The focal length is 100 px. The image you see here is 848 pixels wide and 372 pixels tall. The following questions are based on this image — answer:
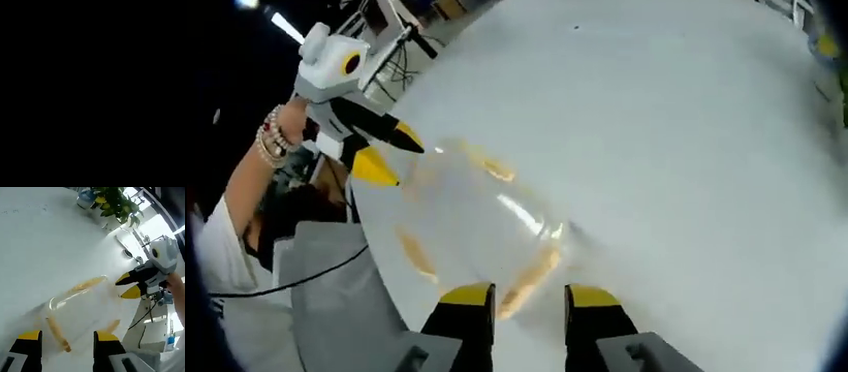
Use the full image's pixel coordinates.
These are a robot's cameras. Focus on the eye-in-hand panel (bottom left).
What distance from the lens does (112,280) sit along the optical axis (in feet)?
1.344

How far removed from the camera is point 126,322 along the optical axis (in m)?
0.373

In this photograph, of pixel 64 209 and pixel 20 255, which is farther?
pixel 64 209

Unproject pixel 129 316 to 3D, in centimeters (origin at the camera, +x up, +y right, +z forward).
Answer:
(-16.3, 17.7, 40.3)

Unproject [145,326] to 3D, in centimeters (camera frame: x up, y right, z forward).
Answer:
(-120.3, 153.5, 219.1)

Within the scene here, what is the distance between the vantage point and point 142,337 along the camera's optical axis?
5.897ft

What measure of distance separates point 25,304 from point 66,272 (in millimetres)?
142

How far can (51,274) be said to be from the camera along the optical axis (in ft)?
0.766

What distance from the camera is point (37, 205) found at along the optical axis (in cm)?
30.9

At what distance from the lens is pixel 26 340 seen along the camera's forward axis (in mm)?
61

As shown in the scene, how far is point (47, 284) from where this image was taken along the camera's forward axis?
0.711 feet

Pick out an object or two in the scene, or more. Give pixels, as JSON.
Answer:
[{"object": "clear plastic container", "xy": [79, 310]}]

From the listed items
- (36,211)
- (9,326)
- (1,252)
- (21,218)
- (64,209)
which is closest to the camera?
(9,326)

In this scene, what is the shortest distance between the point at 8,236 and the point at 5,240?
0.018 meters

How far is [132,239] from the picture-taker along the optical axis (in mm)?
1251

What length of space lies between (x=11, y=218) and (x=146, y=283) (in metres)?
0.462

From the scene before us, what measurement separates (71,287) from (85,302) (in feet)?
0.191

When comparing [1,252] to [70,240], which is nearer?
[1,252]
